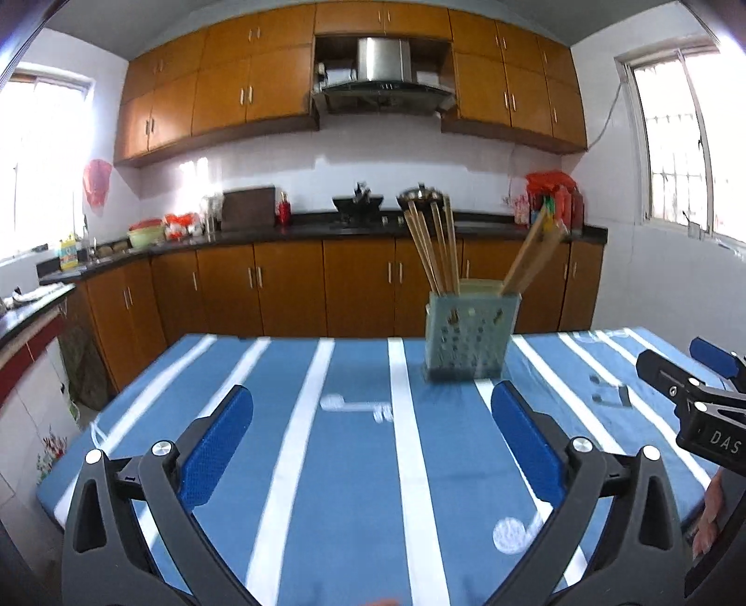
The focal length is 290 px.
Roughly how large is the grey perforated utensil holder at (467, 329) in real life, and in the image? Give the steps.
Real size ≈ 15.6 cm
Edge pixels: (470, 379), (474, 279)
Size in pixels = sqrt((474 - 470)^2 + (379 - 279)^2) = 100 px
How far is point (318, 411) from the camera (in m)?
0.362
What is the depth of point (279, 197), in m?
1.892
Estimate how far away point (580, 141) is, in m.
1.498
